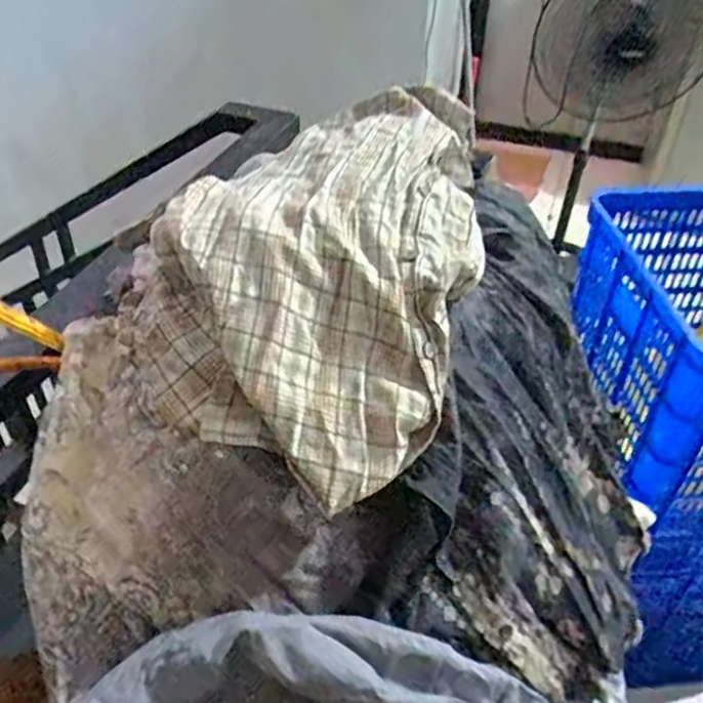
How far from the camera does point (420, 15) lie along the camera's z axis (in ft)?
6.287

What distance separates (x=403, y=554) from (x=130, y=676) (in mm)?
226

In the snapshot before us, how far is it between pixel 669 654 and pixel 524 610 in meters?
0.972

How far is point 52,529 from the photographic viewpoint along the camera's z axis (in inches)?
22.14

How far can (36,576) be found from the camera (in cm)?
55.5

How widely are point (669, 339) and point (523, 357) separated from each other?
0.362m

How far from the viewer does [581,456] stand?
26.26 inches

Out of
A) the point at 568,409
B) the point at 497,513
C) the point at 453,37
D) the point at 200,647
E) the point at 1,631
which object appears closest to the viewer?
the point at 200,647

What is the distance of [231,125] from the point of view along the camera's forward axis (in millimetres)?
1299

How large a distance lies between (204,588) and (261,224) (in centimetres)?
29.1

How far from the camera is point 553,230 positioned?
262.6cm

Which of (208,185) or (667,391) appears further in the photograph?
(667,391)

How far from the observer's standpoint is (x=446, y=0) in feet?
6.473

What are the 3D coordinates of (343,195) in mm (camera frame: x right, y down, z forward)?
(-7, -133, 584)

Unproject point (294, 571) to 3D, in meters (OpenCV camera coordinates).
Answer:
(-0.046, 0.176, 0.550)

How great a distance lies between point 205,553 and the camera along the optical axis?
544 millimetres

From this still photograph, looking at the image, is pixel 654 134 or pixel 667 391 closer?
pixel 667 391

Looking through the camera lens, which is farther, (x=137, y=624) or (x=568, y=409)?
(x=568, y=409)

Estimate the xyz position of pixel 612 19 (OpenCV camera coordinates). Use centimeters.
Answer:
(62.6, -79.6, 164.9)

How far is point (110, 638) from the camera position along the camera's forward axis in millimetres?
543

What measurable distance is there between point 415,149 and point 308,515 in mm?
350

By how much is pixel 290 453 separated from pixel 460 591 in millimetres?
196

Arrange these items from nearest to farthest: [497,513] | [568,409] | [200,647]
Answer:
[200,647]
[497,513]
[568,409]
